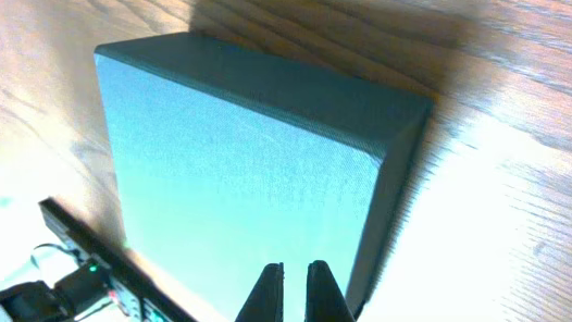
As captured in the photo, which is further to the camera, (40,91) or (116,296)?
(116,296)

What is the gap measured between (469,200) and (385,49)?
0.104 metres

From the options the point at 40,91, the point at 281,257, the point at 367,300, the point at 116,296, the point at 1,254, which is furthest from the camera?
the point at 1,254

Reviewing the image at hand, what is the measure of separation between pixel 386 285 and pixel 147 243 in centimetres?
19.8

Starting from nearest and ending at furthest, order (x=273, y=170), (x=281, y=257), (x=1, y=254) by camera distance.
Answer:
(x=273, y=170)
(x=281, y=257)
(x=1, y=254)

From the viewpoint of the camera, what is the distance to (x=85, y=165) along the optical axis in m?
0.504

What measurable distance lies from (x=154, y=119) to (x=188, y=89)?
0.141ft

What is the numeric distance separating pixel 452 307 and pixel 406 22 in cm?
19.4

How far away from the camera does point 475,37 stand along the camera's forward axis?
0.592 ft

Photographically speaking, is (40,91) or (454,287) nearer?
(454,287)

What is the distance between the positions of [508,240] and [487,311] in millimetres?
58

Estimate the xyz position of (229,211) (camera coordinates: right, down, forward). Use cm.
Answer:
(-3.4, 3.1, 21.4)

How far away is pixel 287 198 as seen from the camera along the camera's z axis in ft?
0.597

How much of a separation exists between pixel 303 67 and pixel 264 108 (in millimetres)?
76

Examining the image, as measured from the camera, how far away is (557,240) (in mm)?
195

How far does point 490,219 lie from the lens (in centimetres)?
21.1

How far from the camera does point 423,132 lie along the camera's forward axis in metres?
0.213

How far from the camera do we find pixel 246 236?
21.4 centimetres

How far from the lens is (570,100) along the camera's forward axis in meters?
0.169

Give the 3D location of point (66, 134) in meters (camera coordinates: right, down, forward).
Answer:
(-0.316, -0.038, 0.499)

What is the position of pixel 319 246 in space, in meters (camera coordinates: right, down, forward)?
(0.017, 0.044, 0.183)

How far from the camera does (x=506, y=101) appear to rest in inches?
7.23

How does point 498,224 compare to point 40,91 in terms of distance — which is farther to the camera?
point 40,91
